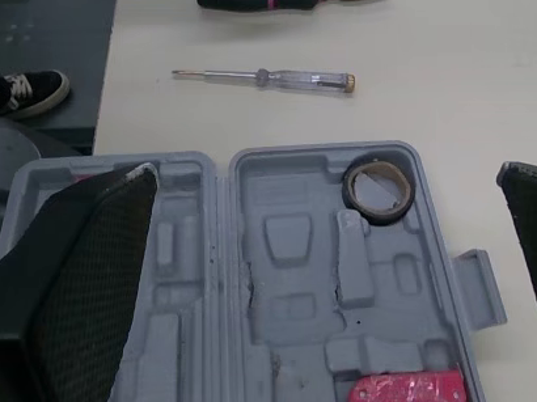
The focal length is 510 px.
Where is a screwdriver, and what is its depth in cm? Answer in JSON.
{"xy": [297, 80], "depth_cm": 37.1}
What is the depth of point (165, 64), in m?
0.382
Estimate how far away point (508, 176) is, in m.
0.100
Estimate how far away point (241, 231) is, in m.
0.292
